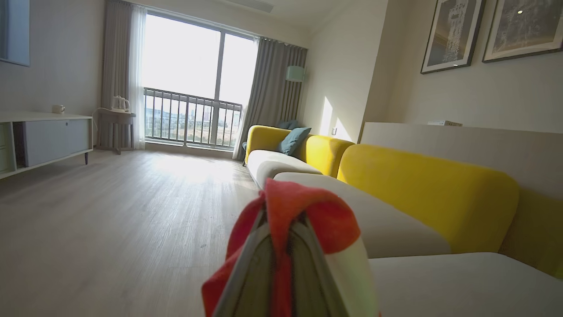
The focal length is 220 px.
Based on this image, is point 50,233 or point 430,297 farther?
point 50,233

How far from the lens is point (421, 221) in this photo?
1.01m

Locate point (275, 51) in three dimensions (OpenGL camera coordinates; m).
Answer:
(-0.090, 1.670, -3.445)

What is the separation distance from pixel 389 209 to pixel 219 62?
340.5 centimetres

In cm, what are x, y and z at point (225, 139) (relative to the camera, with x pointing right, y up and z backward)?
(-94.3, 29.0, -370.6)

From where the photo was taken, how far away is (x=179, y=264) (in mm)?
993

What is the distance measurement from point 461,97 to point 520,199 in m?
0.94

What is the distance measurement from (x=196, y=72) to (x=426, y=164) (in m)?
3.44

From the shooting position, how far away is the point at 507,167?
3.015 feet

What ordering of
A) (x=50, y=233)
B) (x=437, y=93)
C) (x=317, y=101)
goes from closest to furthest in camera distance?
(x=50, y=233) < (x=437, y=93) < (x=317, y=101)

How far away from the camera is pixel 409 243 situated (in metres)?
0.79

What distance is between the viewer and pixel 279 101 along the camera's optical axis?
356.6cm

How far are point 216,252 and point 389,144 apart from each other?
1.39 meters

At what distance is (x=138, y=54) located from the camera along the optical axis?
9.608 feet

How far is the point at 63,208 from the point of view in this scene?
1271 mm

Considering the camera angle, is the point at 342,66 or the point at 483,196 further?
the point at 342,66

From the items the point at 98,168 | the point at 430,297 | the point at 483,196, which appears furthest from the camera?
the point at 98,168

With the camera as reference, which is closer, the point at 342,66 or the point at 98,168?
the point at 98,168

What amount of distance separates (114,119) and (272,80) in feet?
7.33

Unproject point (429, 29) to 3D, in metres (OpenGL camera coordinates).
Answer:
(1.246, 1.068, -1.775)

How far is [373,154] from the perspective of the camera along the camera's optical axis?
1449 millimetres

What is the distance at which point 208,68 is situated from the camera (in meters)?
3.50

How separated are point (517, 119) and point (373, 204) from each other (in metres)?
0.95
